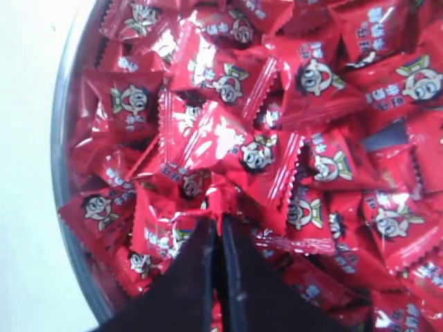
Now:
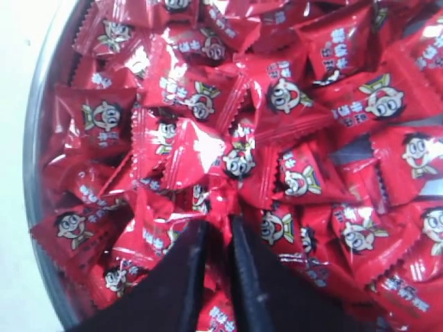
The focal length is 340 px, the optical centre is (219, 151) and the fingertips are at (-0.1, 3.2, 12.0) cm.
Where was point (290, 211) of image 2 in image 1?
[319, 196]
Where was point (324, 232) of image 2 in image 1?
[354, 219]
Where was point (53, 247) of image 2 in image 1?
[80, 228]
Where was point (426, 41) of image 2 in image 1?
out of view
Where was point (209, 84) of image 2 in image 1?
[238, 66]
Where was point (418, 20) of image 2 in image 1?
out of view
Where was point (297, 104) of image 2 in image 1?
[328, 85]
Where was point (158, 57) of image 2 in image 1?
[187, 39]
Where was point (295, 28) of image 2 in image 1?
[329, 8]
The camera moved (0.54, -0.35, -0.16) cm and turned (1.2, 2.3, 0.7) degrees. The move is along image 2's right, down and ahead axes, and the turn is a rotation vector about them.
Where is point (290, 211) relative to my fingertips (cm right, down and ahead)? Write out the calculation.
In image 1: (319, 196)
Lens distortion: small
Corrected for the turn = (319, 196) rotated by (-1.2, -2.3, -0.7) degrees = (305, 202)
Disparity in x = 305 − 290 = 15 px
Pixels from centre = 305 − 219 = 86 px
Depth = (focal length × move right − pixels from centre × move ahead) / disparity = (340 × 0.54 − 86 × (-0.16)) / 15 = (183.6 − (-13.76)) / 15 = 197.36 / 15 = 13.2 cm
Right of the camera = (x − centre x) × depth / focal length = (290 − 219) × 13.2 / 340 = 2.8 cm
Down from the camera = (y − centre y) × depth / focal length = (211 − 151) × 13.2 / 340 = 2.3 cm
From the fingertips = (right, down, depth) − fingertips = (2.8, 2.3, 13.2) − (-0.1, 3.2, 12.0) = (2.9, -0.9, 1.2) cm
Between the fingers? maybe
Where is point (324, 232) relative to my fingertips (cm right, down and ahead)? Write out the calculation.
In image 1: (354, 219)
Lens distortion: small
Corrected for the turn = (354, 219) rotated by (-1.2, -2.3, -0.7) degrees = (340, 224)
Disparity in x = 340 − 324 = 16 px
Pixels from centre = 340 − 219 = 121 px
Depth = (focal length × move right − pixels from centre × move ahead) / disparity = (340 × 0.54 − 121 × (-0.16)) / 16 = (183.6 − (-19.36)) / 16 = 202.96 / 16 = 12.7 cm
Right of the camera = (x − centre x) × depth / focal length = (324 − 219) × 12.7 / 340 = 3.9 cm
Down from the camera = (y − centre y) × depth / focal length = (232 − 151) × 12.7 / 340 = 3.0 cm
From the fingertips = (right, down, depth) − fingertips = (3.9, 3.0, 12.7) − (-0.1, 3.2, 12.0) = (4.0, -0.2, 0.7) cm
Between the fingers? maybe
